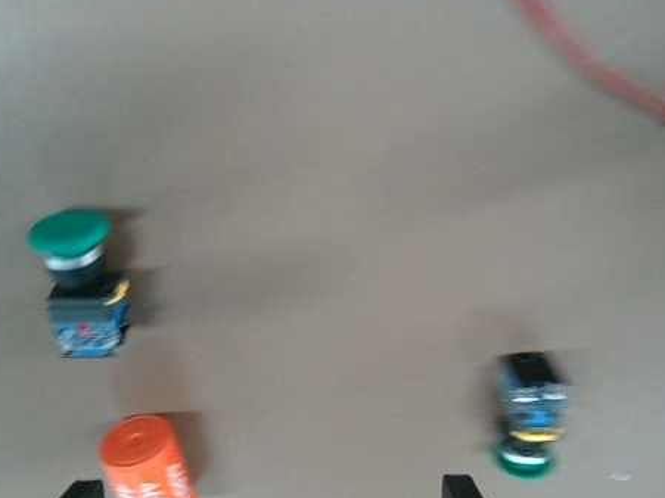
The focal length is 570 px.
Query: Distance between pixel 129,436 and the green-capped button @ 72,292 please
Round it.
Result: about 11 centimeters
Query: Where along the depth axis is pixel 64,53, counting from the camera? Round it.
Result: about 27 centimeters
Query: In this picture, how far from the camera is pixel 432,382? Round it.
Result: about 37 centimeters
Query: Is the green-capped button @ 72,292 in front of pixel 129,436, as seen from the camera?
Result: yep
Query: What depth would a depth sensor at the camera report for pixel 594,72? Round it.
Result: about 29 centimeters
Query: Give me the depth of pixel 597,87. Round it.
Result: about 29 centimeters
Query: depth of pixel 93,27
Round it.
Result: about 26 centimeters
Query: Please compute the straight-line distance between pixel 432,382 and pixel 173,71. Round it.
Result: about 24 centimeters
